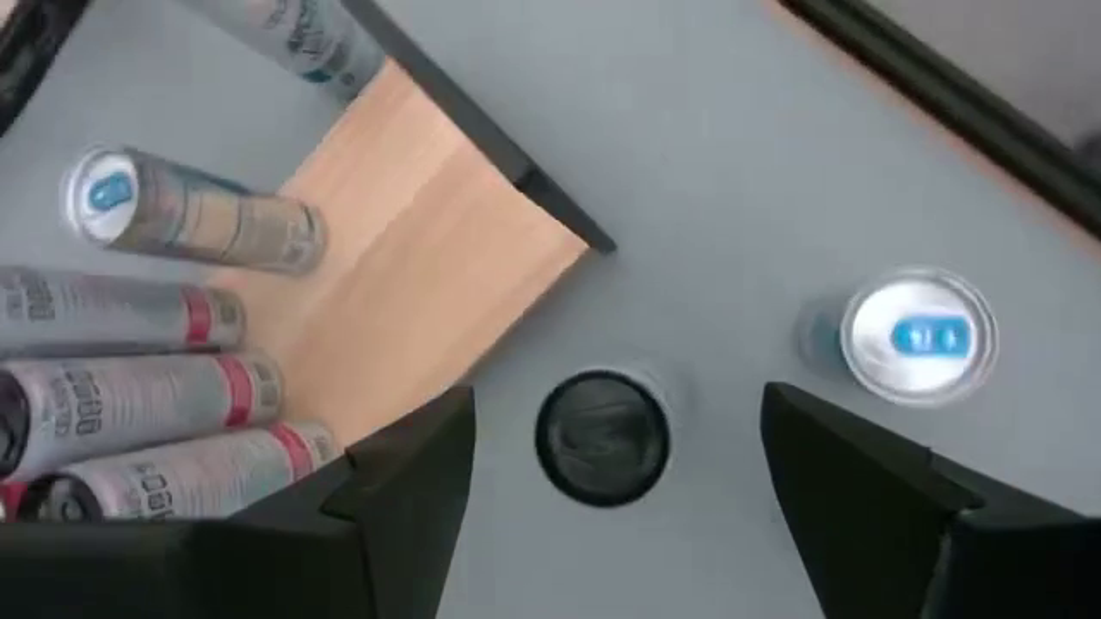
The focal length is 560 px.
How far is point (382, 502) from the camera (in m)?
0.063
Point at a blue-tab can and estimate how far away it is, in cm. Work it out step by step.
Location: (919, 327)
Edge pixels: (918, 267), (918, 404)
Span in the image = 404 - 267 = 137 px
Real span: about 5.2 cm
Depth = focal length * real span / span in the image = 560 * 5.2 / 137 = 21.3 cm
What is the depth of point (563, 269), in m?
0.345
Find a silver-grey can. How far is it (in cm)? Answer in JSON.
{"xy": [74, 315], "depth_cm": 29.7}
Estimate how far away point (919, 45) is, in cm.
31.5
